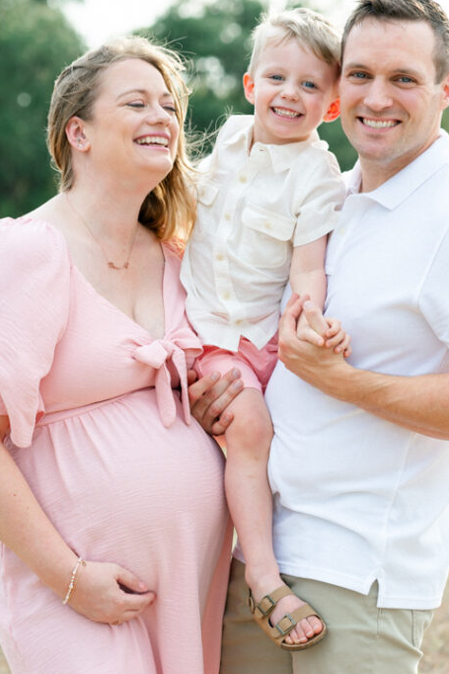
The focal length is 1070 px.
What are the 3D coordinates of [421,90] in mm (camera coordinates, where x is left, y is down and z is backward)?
(-476, -594, -2619)

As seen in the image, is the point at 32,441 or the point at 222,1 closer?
the point at 32,441

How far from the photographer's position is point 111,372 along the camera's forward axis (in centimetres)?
268

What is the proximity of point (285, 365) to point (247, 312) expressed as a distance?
0.32 metres

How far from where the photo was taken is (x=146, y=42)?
302 cm

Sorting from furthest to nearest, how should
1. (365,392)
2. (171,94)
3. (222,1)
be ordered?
(222,1)
(171,94)
(365,392)

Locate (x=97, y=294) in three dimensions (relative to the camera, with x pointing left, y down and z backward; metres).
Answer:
(0.32, -0.11, -2.72)

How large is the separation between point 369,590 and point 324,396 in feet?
1.58

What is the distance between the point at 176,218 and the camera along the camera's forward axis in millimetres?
3118

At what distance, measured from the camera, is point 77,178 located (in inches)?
116

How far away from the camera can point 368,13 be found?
8.75 ft

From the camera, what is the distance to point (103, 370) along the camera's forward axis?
2665mm

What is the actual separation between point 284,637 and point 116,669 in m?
0.43

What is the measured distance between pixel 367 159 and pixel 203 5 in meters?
37.2

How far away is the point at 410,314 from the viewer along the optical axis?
2523 millimetres

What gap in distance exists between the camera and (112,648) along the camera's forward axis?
2645 mm

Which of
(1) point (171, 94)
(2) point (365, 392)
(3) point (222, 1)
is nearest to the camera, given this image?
(2) point (365, 392)

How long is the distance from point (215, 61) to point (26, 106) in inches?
259

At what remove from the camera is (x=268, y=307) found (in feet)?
9.83

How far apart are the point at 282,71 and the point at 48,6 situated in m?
39.0

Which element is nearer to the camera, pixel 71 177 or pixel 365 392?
pixel 365 392

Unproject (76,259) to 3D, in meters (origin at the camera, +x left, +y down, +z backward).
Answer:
(0.38, -0.20, -2.76)
